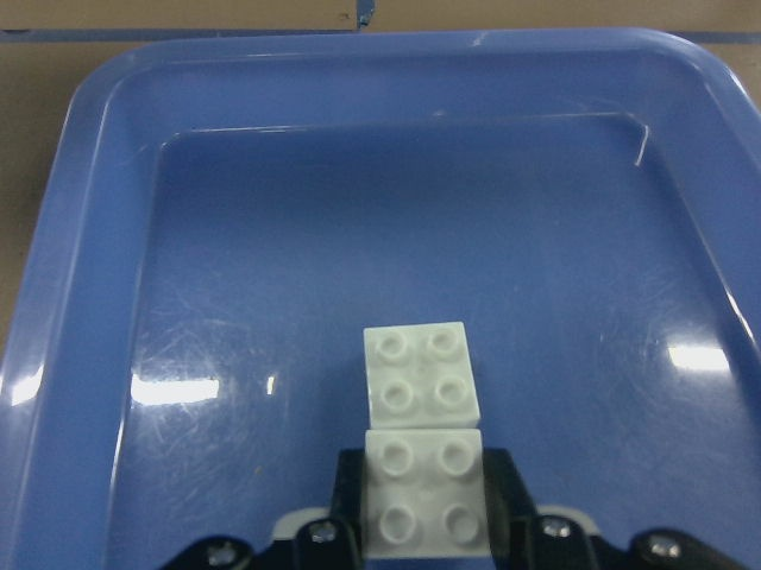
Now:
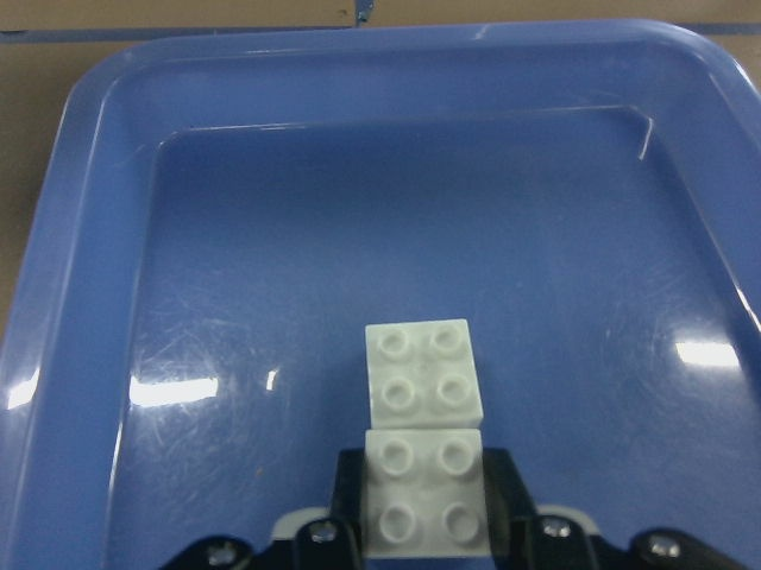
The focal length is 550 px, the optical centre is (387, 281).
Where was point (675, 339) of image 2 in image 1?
[668, 343]
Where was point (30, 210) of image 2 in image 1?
[32, 209]
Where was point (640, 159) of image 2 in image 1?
[636, 166]
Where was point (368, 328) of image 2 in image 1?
[366, 331]
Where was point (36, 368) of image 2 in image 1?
[40, 367]
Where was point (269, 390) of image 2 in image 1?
[268, 390]
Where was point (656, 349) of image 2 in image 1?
[649, 354]
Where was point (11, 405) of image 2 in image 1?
[14, 402]
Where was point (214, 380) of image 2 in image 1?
[214, 380]
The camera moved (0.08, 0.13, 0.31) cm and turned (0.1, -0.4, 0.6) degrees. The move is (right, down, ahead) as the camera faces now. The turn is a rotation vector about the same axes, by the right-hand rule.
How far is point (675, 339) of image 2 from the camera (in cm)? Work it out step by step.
In image 1: (668, 343)
Lens distortion: small
With the camera's turn undone = (668, 343) rotated by (-0.1, 0.4, -0.6) degrees = (674, 341)
Parallax in y = 341 - 339 = 2 px, too small to triangulate
Estimated depth ≈ 19.1 cm
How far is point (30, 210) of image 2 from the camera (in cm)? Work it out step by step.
In image 1: (32, 209)
Lens distortion: small
With the camera's turn undone = (32, 209) rotated by (-0.1, 0.4, -0.6) degrees = (37, 214)
Parallax in x = 37 - 30 = 7 px, too small to triangulate
Estimated depth ≈ 21.6 cm
